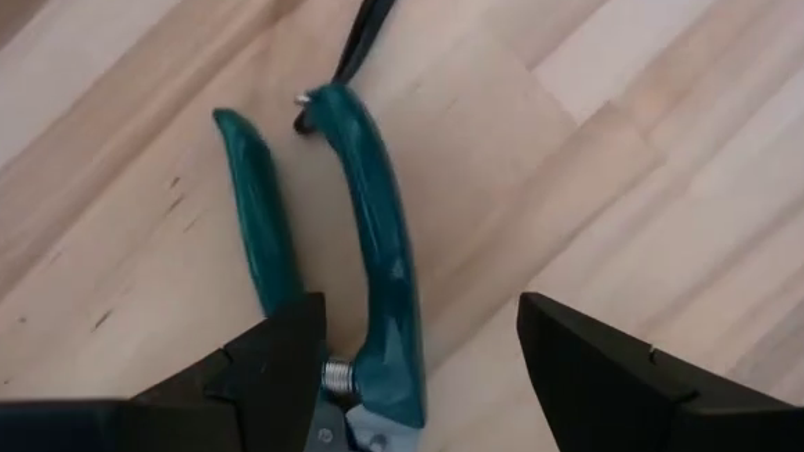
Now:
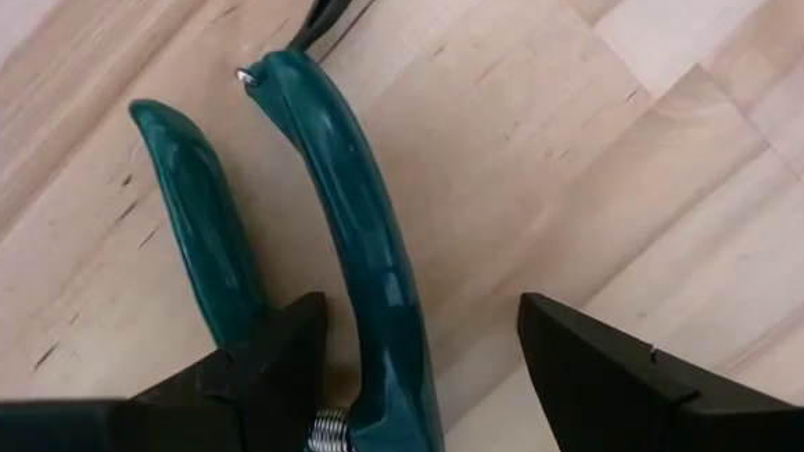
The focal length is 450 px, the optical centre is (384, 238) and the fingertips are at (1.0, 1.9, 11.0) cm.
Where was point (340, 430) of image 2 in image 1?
[347, 372]
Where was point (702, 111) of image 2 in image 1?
[613, 135]
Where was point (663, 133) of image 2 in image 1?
[585, 151]
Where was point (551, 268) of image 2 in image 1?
[505, 250]
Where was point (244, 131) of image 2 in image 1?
[279, 140]
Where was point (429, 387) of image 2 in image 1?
[418, 345]
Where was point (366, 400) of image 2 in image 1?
[369, 351]
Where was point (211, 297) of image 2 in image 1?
[259, 261]
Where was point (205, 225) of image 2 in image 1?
[259, 205]
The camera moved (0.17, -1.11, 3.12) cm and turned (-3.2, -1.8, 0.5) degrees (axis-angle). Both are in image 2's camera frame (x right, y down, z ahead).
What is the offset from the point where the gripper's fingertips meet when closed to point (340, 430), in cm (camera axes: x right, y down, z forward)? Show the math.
Same point in image 1: (347, 372)
Lens distortion: small
Corrected for the turn = (347, 372) rotated by (3.2, 1.8, -0.5) degrees = (363, 345)
Shift in y = 345 - 430 = -85 px
Pixels from centre = 345 - 238 = 107 px
Depth = (focal length × move down - pixels from centre × move ahead) / shift = (450 × (-1.11) - 107 × 3.12) / (-85) = (-499.5 - 333.84) / (-85) = -833.34 / (-85) = 9.8 cm
Right of the camera = (x - centre x) × depth / focal length = (340 - 384) × 9.8 / 450 = -1.0 cm
Down from the camera = (y - centre y) × depth / focal length = (430 - 238) × 9.8 / 450 = 4.2 cm
Offset = (right, down, depth) - fingertips = (-1.0, 4.2, 9.8) - (1.0, 1.9, 11.0) = (-2.0, 2.3, -1.2) cm
Between the fingers? maybe
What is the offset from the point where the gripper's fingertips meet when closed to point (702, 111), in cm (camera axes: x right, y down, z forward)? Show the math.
Same point in image 1: (613, 135)
Lens distortion: small
Corrected for the turn = (613, 135) rotated by (3.2, 1.8, -0.5) degrees = (634, 104)
Shift in x = 634 - 702 = -68 px
Pixels from centre = 634 - 384 = 250 px
Depth = (focal length × move right - pixels from centre × move ahead) / shift = (450 × 0.17 - 250 × 3.12) / (-68) = (76.5 - 780) / (-68) = -703.5 / (-68) = 10.3 cm
Right of the camera = (x - centre x) × depth / focal length = (702 - 384) × 10.3 / 450 = 7.3 cm
Down from the camera = (y - centre y) × depth / focal length = (111 - 238) × 10.3 / 450 = -2.9 cm
Offset = (right, down, depth) - fingertips = (7.3, -2.9, 10.3) - (1.0, 1.9, 11.0) = (6.3, -4.8, -0.7) cm
Between the fingers? no
